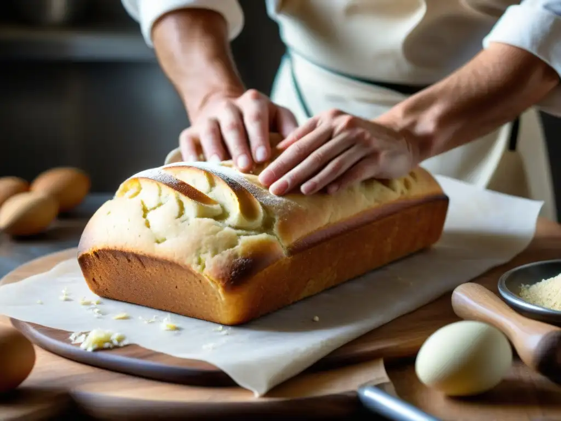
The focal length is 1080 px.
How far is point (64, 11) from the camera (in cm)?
125.1
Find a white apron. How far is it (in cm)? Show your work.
Position in the image: (453, 162)
Edges: (278, 74), (552, 182)
Size in pixels = √((552 - 278)² + (182 - 74)²) = 295 px
True size ≈ 27.6 cm
Distance from the camera = focal length · true size / size in pixels = 1080 · 27.6 / 295 = 101.0 cm
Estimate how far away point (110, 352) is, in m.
0.67
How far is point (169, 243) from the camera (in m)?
0.72
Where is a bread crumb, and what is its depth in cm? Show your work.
Position in the image: (100, 340)
Edges: (70, 337), (125, 337)
Size in pixels = 125 - 70 = 55 px
True size ≈ 3.4 cm
Distance from the camera = focal length · true size / size in pixels = 1080 · 3.4 / 55 = 66.8 cm
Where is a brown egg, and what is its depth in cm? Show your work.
Position in the image: (63, 186)
Edges: (33, 181), (89, 190)
Size in pixels = √((89 - 33)² + (190 - 181)²) = 57 px
True size ≈ 5.1 cm
Distance from the camera = focal length · true size / size in pixels = 1080 · 5.1 / 57 = 96.6 cm
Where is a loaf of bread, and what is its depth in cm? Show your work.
Position in the image: (249, 240)
Edges: (78, 254), (442, 223)
Size in pixels = √((442 - 78)² + (254 - 223)²) = 365 px
True size ≈ 25.2 cm
Distance from the camera = focal length · true size / size in pixels = 1080 · 25.2 / 365 = 74.6 cm
